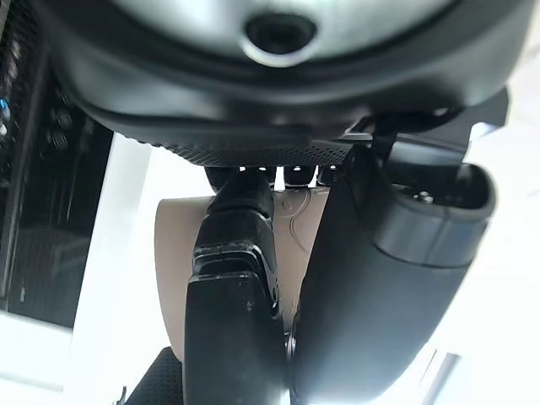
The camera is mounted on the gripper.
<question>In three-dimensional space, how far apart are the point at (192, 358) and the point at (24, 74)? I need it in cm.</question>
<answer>That's roughly 37.1 centimetres.</answer>
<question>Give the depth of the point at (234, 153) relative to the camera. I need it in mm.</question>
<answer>About 84 millimetres from the camera.</answer>
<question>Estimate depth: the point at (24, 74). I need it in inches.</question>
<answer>About 10.5 inches.</answer>
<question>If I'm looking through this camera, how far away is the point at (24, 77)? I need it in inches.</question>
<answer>About 10.5 inches.</answer>
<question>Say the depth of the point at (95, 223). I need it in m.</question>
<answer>It's roughly 0.260 metres from the lens.</answer>
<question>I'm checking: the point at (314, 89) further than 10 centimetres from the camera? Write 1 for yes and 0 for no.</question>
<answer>0</answer>
